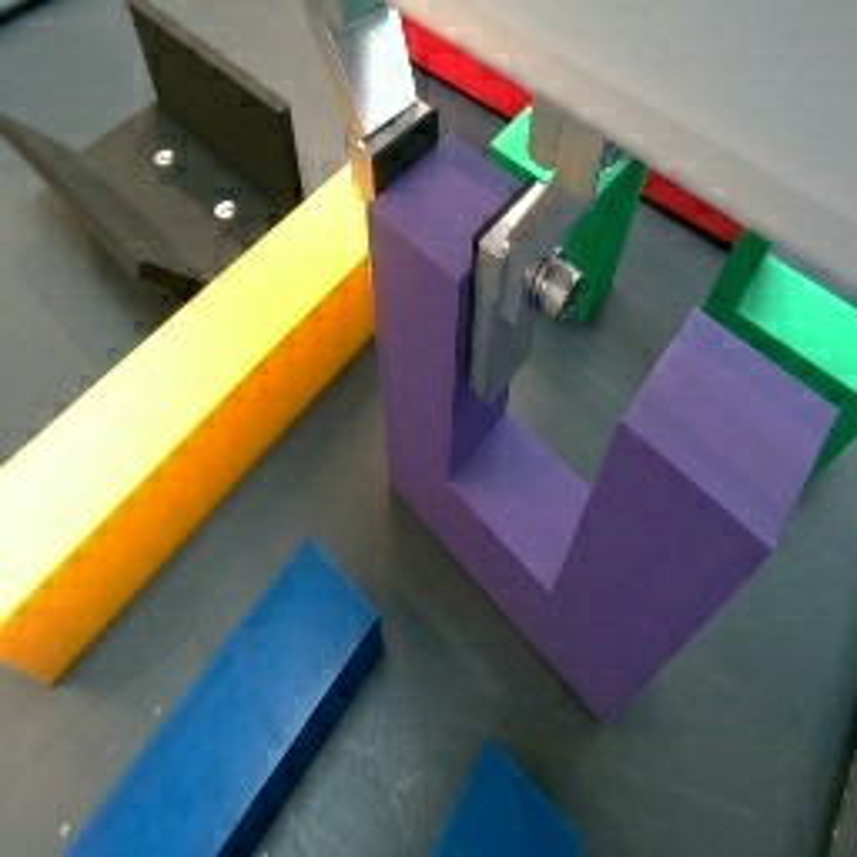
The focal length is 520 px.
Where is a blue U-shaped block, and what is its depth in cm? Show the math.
Pixel: (222, 768)
Endpoints: (188, 696), (297, 780)
Span in the image = √((297 − 188)² + (780 − 696)²) = 138 px
True span ≈ 3.7 cm
Depth = focal length × true span ÷ span in the image = 520 × 3.7 ÷ 138 = 13.9 cm
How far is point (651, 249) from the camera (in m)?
0.26
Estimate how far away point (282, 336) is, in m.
0.19
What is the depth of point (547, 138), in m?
0.11
